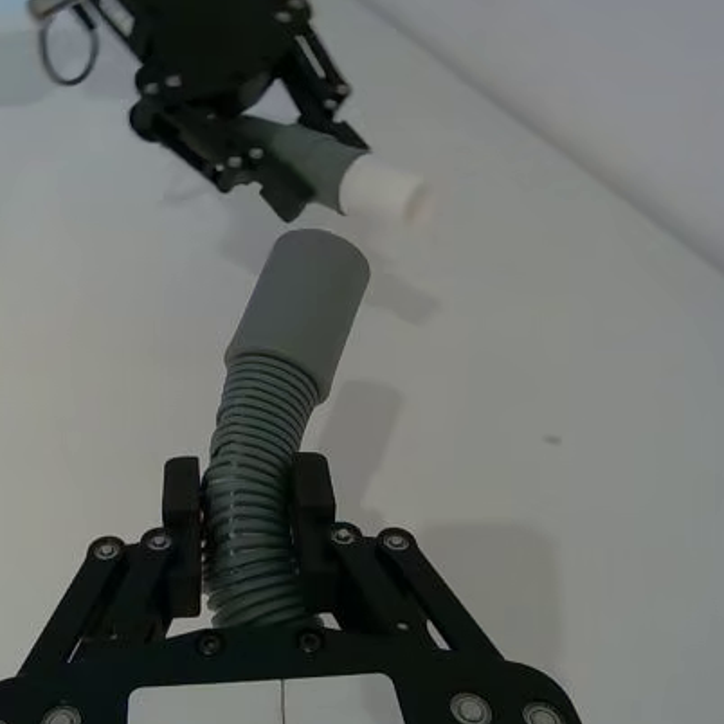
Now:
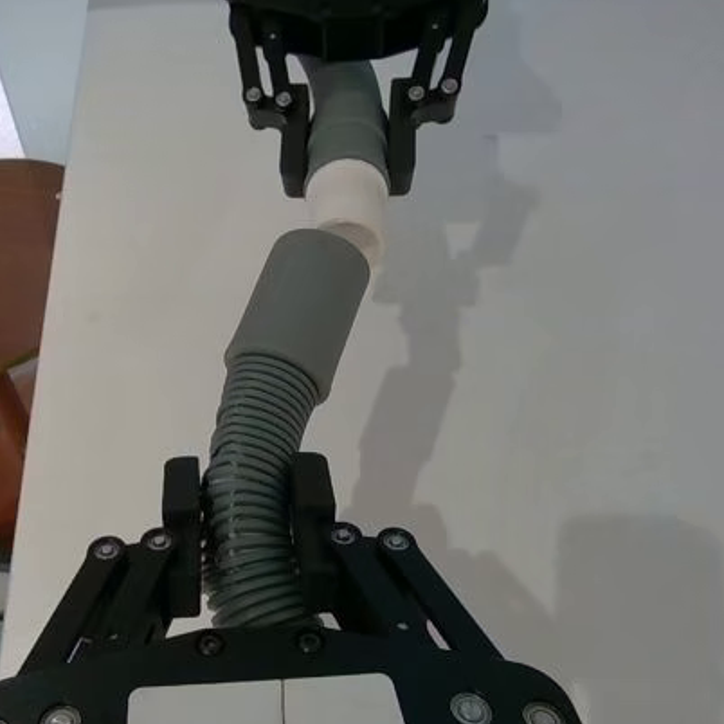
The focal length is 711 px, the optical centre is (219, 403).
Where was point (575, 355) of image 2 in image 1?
hidden
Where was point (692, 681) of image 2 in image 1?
hidden
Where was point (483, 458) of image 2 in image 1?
hidden
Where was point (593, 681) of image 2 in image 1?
hidden
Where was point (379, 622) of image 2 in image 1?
on the gripper
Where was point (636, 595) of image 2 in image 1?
hidden
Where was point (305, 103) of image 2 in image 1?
moved
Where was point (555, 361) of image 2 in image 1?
hidden
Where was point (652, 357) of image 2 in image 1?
[349, 353]
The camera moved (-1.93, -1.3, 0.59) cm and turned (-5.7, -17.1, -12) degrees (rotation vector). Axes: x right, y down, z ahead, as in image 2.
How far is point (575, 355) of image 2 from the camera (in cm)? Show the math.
Same point in image 1: hidden, so can't triangulate
Estimated depth ≈ 31.8 cm
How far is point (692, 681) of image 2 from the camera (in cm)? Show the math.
Same point in image 1: hidden, so can't triangulate
Estimated depth ≈ 23.3 cm
